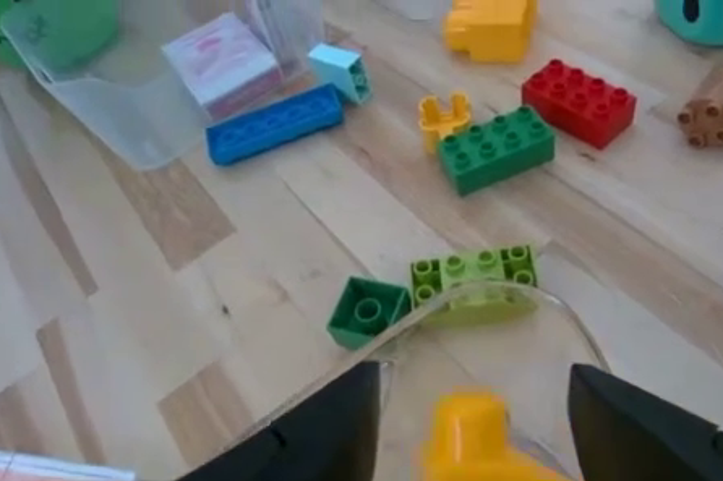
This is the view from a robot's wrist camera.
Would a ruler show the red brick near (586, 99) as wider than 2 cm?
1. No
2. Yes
2
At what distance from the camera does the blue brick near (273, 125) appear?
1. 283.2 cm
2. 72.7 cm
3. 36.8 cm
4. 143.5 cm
3
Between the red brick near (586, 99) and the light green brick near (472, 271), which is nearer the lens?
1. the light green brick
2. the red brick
1
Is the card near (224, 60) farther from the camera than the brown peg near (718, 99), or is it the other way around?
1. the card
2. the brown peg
1
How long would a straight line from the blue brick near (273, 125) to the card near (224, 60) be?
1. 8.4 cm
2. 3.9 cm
1
